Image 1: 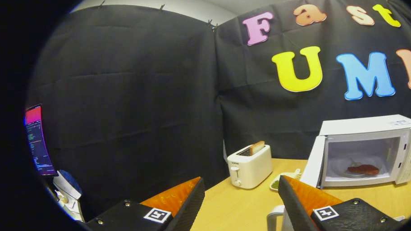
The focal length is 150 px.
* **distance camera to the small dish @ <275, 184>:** 48 cm.
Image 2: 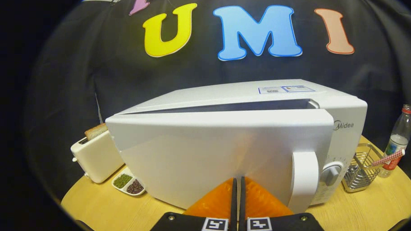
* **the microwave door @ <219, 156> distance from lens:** 13 cm.
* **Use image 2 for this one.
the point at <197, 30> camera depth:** 55 cm.
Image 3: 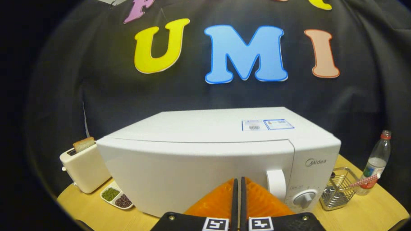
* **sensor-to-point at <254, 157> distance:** 14 cm.
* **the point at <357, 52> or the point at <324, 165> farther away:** The point at <357, 52>.
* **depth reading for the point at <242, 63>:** 56 cm.
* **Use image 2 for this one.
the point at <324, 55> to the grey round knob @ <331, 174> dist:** 57 cm.
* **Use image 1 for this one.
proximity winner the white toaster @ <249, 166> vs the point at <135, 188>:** The white toaster @ <249, 166>.
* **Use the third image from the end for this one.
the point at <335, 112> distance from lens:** 56 cm.
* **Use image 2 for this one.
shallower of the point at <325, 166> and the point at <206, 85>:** The point at <325, 166>.
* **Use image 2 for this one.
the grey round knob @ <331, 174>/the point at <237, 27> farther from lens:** The point at <237, 27>.
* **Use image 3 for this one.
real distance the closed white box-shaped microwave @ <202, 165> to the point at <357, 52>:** 85 cm.
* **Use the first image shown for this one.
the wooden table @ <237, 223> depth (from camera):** 32 cm.
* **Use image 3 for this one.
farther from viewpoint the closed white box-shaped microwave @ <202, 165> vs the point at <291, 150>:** The closed white box-shaped microwave @ <202, 165>.
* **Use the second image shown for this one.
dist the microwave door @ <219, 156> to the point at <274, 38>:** 57 cm.
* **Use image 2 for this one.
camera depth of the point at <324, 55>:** 41 cm.
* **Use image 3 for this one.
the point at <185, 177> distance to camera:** 17 cm.
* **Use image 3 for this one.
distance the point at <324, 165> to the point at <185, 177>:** 18 cm.
